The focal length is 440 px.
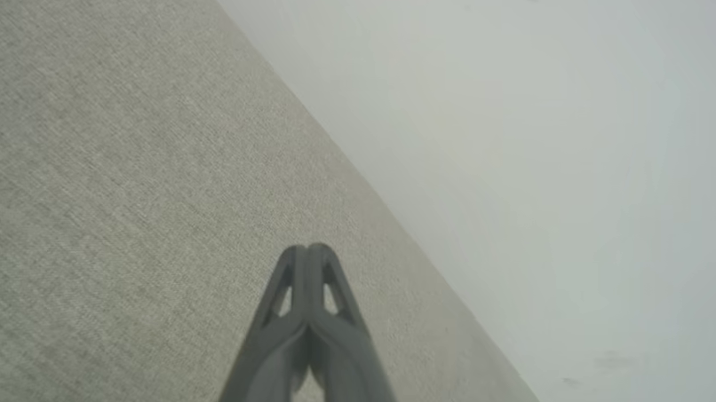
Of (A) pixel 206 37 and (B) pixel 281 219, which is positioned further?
(A) pixel 206 37

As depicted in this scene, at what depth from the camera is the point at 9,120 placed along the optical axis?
0.166 m

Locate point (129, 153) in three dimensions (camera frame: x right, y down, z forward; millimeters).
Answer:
(-110, -23, 206)

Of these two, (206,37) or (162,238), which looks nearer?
(162,238)

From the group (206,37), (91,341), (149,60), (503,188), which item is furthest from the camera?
(503,188)

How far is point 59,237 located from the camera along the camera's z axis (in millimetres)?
161

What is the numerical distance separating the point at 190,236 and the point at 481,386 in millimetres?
329

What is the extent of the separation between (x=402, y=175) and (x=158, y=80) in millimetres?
478

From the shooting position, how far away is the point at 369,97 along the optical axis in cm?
63.0

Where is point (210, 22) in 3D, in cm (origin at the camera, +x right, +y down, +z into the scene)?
(-11.4, -13.8, 33.7)

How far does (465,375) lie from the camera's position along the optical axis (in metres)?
0.399

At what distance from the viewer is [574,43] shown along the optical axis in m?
0.571

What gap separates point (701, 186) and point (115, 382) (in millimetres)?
783

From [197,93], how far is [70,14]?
79 millimetres

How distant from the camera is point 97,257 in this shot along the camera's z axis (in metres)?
0.170

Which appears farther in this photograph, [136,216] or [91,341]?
[136,216]

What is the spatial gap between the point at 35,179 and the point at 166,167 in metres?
0.065

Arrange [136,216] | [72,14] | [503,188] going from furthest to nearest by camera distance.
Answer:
[503,188], [72,14], [136,216]

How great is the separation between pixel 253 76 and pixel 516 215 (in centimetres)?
51.0

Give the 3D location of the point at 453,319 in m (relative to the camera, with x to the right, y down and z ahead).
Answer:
(0.097, 0.120, 0.442)

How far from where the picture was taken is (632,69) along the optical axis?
58.0cm

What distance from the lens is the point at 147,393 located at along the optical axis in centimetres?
16.2

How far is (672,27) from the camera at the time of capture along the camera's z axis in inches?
21.61
